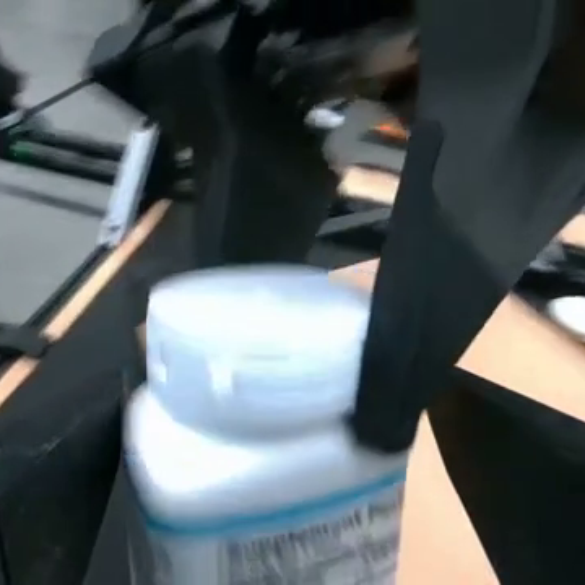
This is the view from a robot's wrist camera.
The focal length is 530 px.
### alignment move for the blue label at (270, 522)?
left: 0.4 centimeters, then down: 0.6 centimeters

